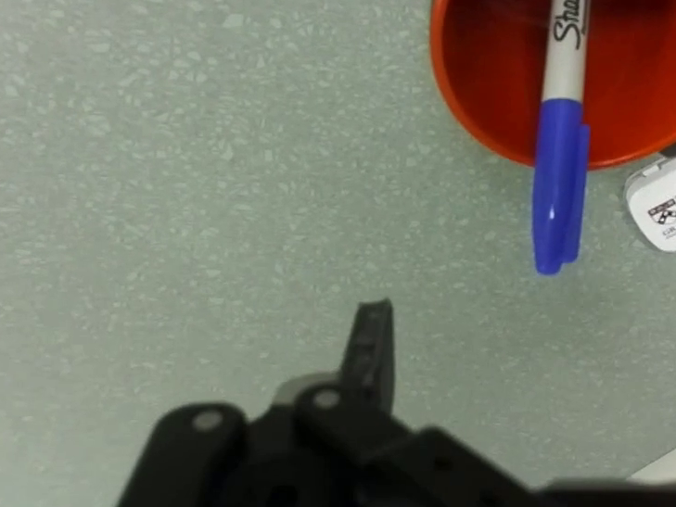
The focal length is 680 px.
> Of the two, pixel (31, 35) and the pen at (560, 109), which is closest to the camera? Use a full sentence.
In the depth comparison of pixel (31, 35) and the pen at (560, 109), the closer one is the pen at (560, 109).
> How far is pixel (86, 37) from me, looking through this camera? Tell me briefly.
The depth of pixel (86, 37) is 11.2 inches.
> Quick one: how much further out is pixel (611, 407) than pixel (420, 505)? Use a full sentence.
Pixel (611, 407) is more remote from the camera than pixel (420, 505) by 13.7 inches.
> Tell me: pixel (418, 250) or pixel (536, 380), which is nearer the camera? Use a full sentence.
In the depth comparison of pixel (418, 250) and pixel (536, 380), the closer one is pixel (418, 250).
> Estimate the camera's range to pixel (399, 355). Tell me briefly.
In camera coordinates, pixel (399, 355) has a depth of 16.2 inches.
> Not the pixel distance, the real one: how far is pixel (86, 37) from the pen at (560, 109)? Use a full sentence.
Taking depth into account, pixel (86, 37) and the pen at (560, 109) are 7.6 inches apart.
